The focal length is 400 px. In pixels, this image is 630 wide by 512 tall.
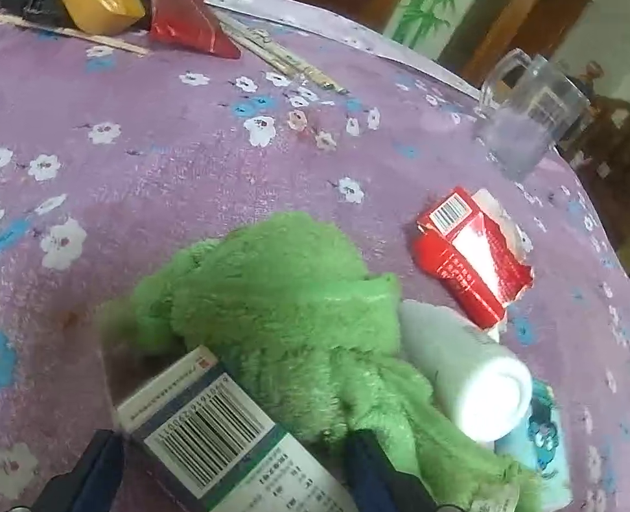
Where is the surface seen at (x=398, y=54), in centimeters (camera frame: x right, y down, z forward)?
(13.8, -30.7, 54.3)

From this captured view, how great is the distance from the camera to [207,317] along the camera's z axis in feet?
0.363

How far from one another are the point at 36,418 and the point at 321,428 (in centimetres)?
9.5

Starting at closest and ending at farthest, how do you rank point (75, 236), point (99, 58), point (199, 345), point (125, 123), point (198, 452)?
point (198, 452)
point (199, 345)
point (75, 236)
point (125, 123)
point (99, 58)

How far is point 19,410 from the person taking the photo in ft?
0.325

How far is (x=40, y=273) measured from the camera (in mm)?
133

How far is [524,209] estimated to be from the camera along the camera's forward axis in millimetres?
405

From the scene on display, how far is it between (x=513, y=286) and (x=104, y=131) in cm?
27.8

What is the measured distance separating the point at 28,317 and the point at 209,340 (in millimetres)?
77

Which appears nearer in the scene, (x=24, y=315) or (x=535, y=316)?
(x=24, y=315)

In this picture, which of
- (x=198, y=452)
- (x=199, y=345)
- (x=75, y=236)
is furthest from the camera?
(x=75, y=236)

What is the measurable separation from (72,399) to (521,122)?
498 mm

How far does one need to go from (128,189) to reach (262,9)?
413mm

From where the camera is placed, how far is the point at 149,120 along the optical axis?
222mm

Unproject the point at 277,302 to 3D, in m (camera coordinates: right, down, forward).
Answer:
(-0.010, 0.013, 0.110)

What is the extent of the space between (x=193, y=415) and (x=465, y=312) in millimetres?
192

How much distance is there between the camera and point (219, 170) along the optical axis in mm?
213

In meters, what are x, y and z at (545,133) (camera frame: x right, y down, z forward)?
(0.280, -0.157, 0.405)

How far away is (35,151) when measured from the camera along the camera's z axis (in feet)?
0.569

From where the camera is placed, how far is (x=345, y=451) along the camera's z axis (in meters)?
0.099

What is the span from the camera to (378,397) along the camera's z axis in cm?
10.8

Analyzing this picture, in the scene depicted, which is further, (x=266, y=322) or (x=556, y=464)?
(x=556, y=464)

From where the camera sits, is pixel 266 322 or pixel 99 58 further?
pixel 99 58
